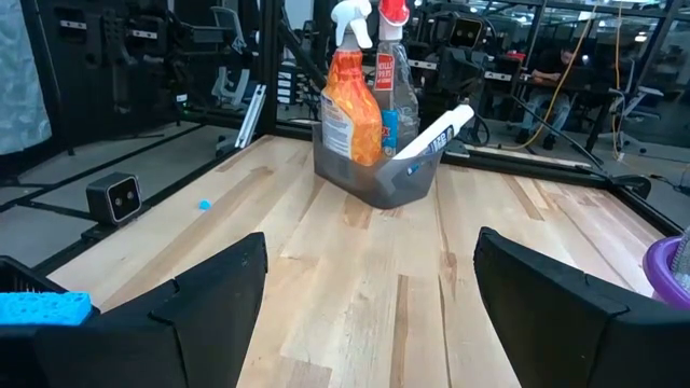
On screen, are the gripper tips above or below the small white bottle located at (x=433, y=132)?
below
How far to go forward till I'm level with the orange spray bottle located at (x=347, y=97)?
about 16.0 inches
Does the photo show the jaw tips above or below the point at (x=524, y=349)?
above
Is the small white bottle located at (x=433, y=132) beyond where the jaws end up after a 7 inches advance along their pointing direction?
yep
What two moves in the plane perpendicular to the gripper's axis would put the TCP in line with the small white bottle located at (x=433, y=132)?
4.8 inches right, 1.7 inches down
